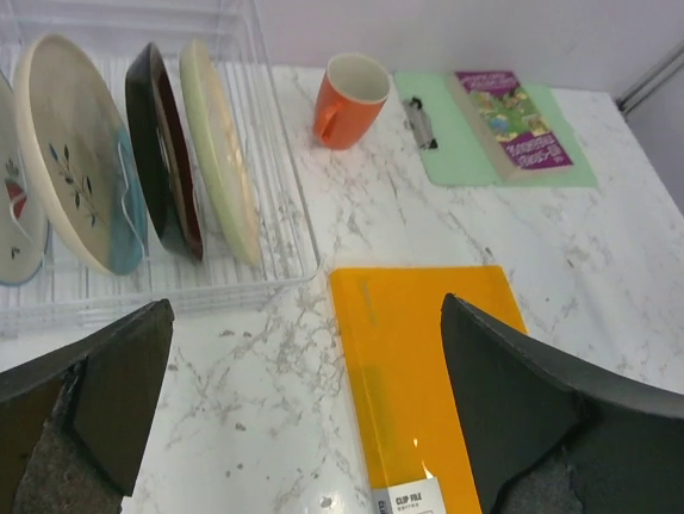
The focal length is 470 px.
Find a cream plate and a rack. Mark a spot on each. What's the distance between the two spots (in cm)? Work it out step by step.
Cream plate: pixel (209, 112), depth: about 33.8 cm
Rack: pixel (110, 8), depth: about 55.4 cm
Difference across the image: about 25.1 cm
Depth difference = 55.4 - 33.8 = 21.6 cm
Distance = sqrt(difference across the image^2 + depth difference^2) = sqrt(25.1^2 + 21.6^2) = 33.1 cm
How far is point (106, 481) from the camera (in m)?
0.101
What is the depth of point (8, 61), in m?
0.560
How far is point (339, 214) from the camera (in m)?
0.579
